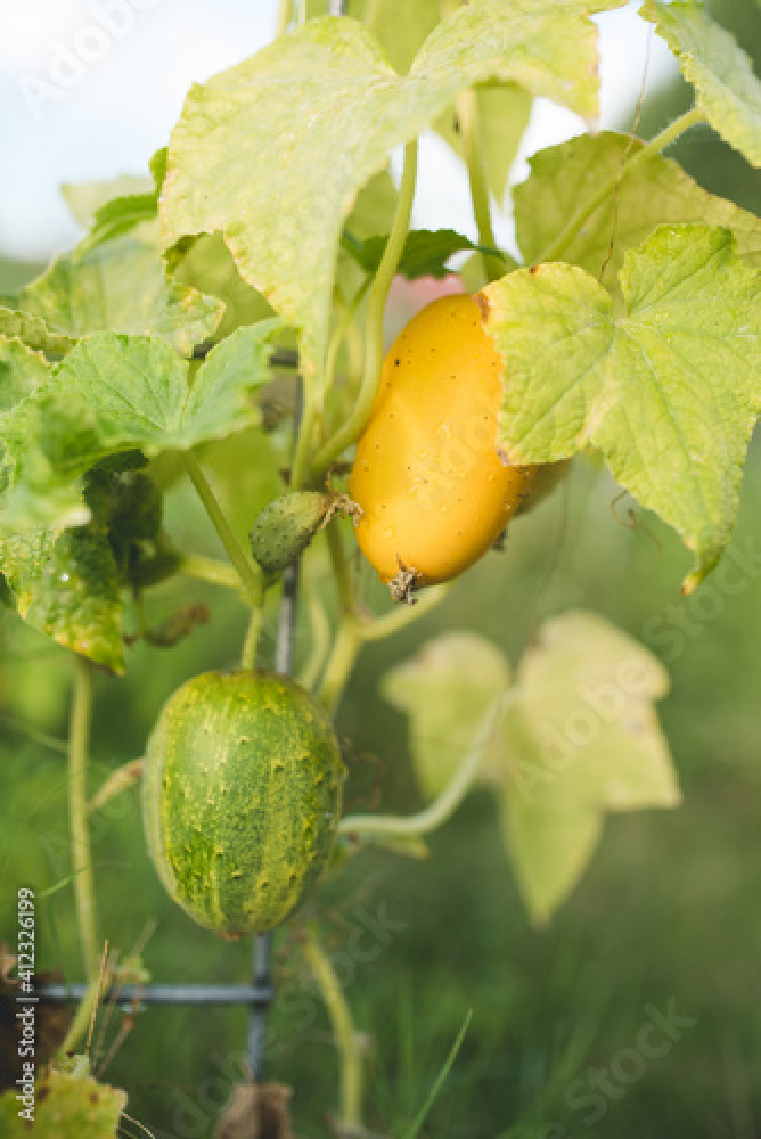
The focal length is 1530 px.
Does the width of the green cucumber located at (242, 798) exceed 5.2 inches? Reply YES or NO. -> NO
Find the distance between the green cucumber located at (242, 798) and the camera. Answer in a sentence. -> The distance between the lens and the green cucumber located at (242, 798) is 16.7 inches.
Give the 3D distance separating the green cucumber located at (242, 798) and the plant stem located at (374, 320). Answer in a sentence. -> The actual distance between the green cucumber located at (242, 798) and the plant stem located at (374, 320) is close to 5.5 inches.
